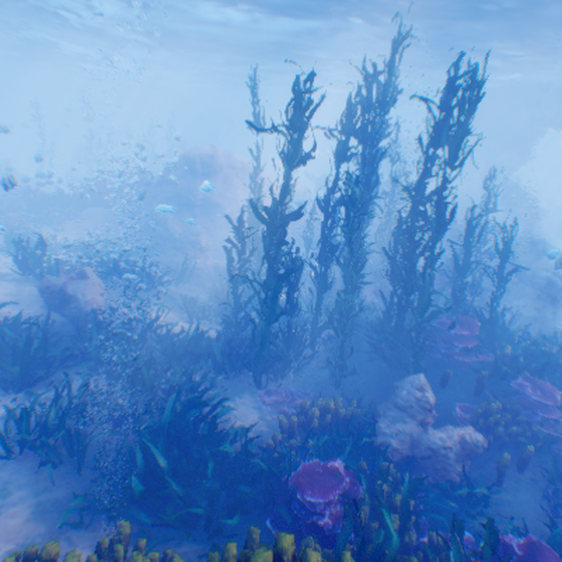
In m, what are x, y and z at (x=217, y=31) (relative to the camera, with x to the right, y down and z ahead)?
(-3.96, -15.97, 27.56)

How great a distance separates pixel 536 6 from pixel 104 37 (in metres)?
30.1

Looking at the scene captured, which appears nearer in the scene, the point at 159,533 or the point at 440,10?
the point at 159,533

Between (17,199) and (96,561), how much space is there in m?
26.5

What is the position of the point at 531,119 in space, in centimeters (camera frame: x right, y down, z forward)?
(1962, -1265, 3273)

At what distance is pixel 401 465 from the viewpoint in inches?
332

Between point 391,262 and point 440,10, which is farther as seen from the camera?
point 440,10

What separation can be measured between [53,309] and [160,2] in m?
18.6

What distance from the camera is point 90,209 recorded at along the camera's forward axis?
89.9ft

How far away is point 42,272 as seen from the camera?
13986 millimetres

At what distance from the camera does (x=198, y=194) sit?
2469cm

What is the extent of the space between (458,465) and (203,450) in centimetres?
469

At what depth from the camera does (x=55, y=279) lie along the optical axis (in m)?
12.4

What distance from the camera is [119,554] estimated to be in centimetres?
530

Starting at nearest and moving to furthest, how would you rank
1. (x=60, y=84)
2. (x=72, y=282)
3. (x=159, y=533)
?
(x=159, y=533) < (x=72, y=282) < (x=60, y=84)

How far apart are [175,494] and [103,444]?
176 centimetres

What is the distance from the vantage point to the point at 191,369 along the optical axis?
33.4ft

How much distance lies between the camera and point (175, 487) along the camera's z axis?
24.0 ft

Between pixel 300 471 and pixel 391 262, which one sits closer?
pixel 300 471

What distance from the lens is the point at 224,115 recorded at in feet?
206

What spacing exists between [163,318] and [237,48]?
25.8 m

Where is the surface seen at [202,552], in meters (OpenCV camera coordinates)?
(-1.05, 3.70, 6.64)

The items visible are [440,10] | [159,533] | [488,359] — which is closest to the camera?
[159,533]
